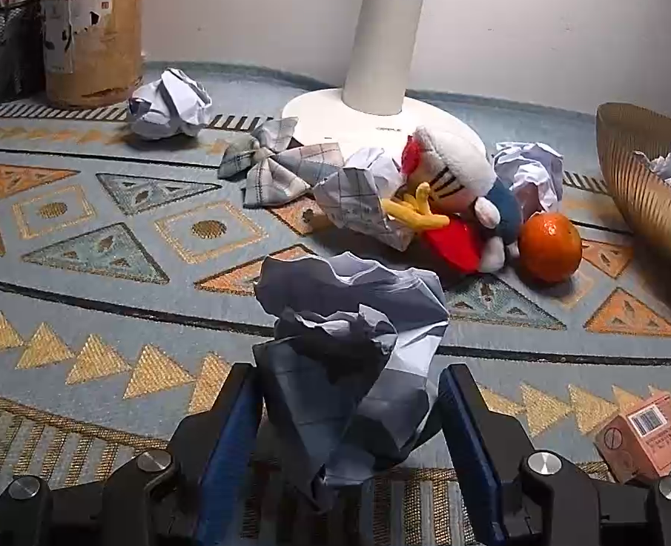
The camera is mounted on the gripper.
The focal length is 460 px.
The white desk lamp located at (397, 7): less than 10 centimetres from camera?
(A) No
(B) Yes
A
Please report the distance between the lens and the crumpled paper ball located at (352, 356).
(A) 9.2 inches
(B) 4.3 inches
B
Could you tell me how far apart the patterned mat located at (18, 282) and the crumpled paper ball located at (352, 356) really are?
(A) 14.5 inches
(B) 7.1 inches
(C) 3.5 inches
B
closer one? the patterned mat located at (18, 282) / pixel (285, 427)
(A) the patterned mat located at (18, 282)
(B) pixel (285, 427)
B
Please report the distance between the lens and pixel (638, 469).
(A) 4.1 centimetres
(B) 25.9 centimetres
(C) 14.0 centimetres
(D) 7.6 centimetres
C
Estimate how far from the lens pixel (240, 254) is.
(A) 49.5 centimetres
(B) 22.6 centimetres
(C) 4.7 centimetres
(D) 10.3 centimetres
B
